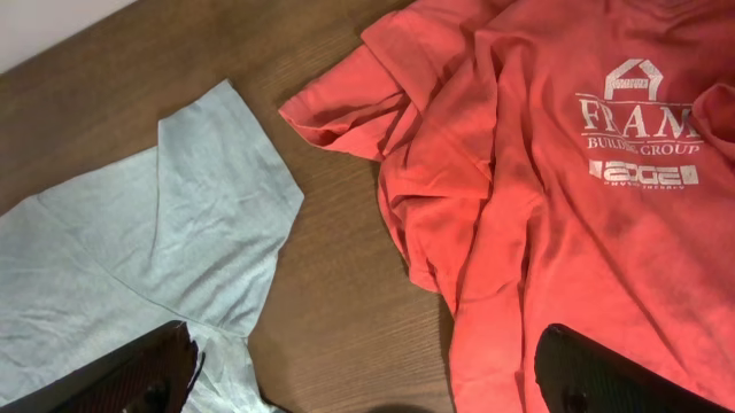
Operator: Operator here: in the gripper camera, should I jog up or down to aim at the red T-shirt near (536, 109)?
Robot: up
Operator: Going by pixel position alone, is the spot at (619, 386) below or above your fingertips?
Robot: below
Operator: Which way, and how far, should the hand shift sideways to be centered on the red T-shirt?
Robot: right by 0.123 m
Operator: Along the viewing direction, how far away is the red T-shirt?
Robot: 0.266 m
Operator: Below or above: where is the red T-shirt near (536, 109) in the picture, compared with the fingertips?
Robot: above
